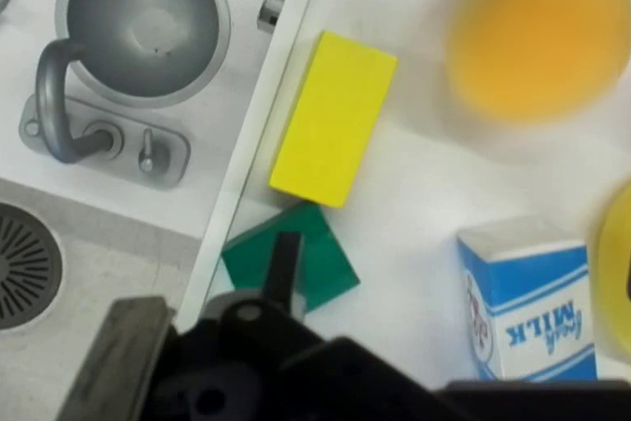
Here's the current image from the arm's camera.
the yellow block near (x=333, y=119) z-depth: 8.3 inches
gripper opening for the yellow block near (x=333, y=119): 1.1 inches
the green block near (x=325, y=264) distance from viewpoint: 8.8 inches
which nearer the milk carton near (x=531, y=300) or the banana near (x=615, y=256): the milk carton
